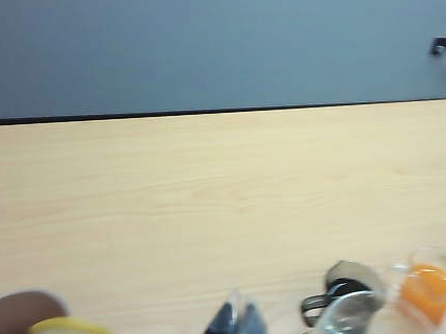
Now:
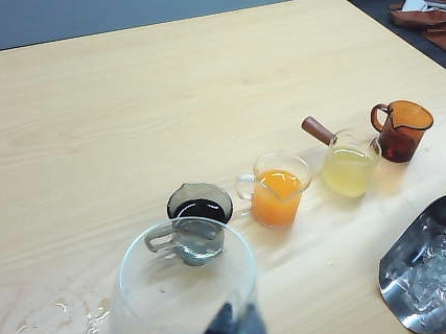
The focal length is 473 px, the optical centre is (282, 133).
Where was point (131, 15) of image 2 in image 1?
[282, 94]
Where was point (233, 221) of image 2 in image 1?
[379, 309]
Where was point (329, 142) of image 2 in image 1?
out of view
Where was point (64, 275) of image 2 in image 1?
hidden
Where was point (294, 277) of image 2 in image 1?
out of view
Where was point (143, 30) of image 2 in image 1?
[307, 112]
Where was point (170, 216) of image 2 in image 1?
[326, 290]
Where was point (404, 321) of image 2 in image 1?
out of view
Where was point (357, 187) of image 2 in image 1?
out of view
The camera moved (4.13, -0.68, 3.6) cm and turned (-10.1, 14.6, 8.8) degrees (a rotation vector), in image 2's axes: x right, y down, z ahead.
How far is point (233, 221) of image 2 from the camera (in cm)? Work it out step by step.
In image 1: (379, 309)
Lens distortion: small
Without the rotation = (379, 309) rotated by (10.1, -14.6, -8.8) degrees = (273, 209)
Parallax in x = 273 - 233 = 40 px
Pixels from centre = 273 - 282 = -9 px
Depth = (focal length · move right - pixels from centre · move ahead) / parallax = (473 · 4.13 - (-9) · 3.6) / 40 = (1953.49 - (-32.4)) / 40 = 1985.89 / 40 = 49.6 cm
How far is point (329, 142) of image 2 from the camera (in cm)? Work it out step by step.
In image 1: out of view, so can't triangulate
Estimated depth ≈ 56.7 cm
